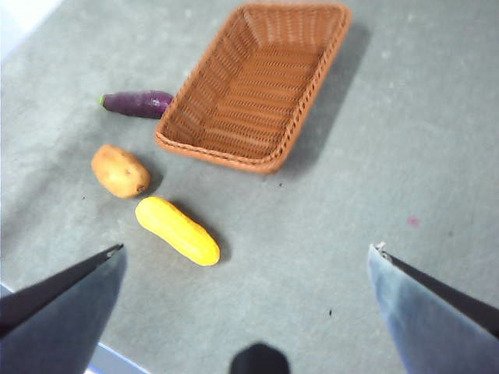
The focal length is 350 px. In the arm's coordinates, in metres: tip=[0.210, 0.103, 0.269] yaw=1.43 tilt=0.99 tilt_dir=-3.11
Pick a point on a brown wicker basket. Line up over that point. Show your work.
Brown wicker basket: pixel (238, 113)
Going straight down, the gripper lands at: (319, 359)
Error right in the picture ≈ -0.086 m
Error up in the picture ≈ 0.326 m
Picture right, in the arm's axes = (cos(yaw), sin(yaw)) = (cos(1.43), sin(1.43)) = (0.140, 0.990)
Picture up, in the arm's axes = (-sin(yaw), cos(yaw)) = (-0.990, 0.140)
Move = error right × picture right + error up × picture up = -0.086 × (0.140, 0.990) + 0.326 × (-0.990, 0.140) = (-0.335, -0.039) m
New position = tip + move = (0.210, 0.103) + (-0.335, -0.039) = (-0.125, 0.064) m
Distance to move = √((-0.335)² + (-0.039)²) = 0.337 m
Lined up already (within 0.02 m)? 0.337 ≥ 0.02, so no
